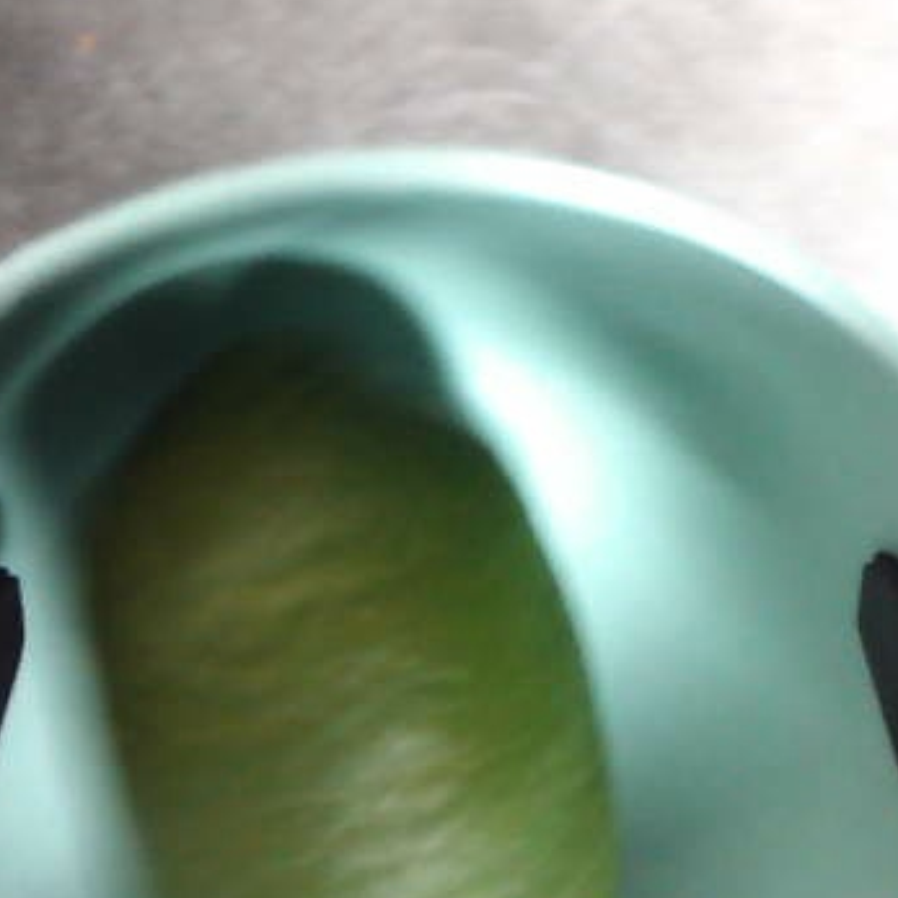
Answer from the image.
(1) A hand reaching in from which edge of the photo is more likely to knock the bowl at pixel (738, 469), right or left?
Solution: right
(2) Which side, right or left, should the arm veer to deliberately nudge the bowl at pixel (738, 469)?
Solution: right
